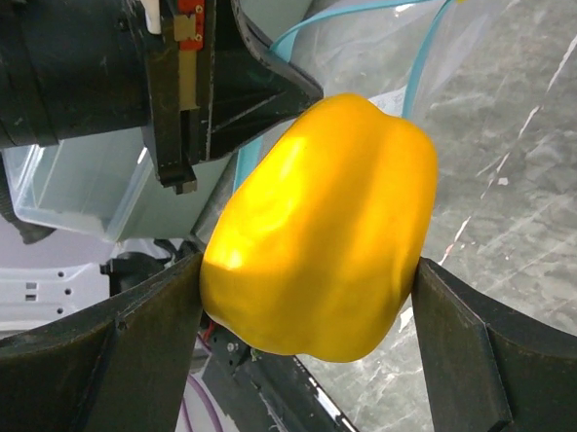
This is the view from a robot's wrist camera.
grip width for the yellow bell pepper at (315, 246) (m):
0.061
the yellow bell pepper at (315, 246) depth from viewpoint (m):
0.124
